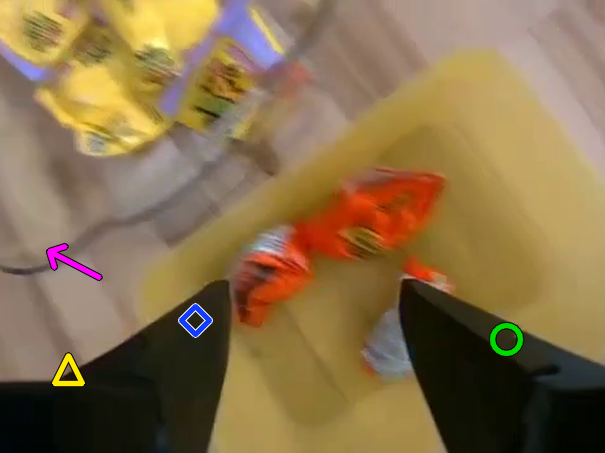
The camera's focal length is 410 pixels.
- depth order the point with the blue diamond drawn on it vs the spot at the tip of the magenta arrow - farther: The spot at the tip of the magenta arrow.
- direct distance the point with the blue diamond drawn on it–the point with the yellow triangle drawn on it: 9 inches.
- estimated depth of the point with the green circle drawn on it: 3 inches.
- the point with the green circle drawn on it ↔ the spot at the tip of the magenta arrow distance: 11 inches.
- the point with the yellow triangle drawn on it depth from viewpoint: 10 inches.
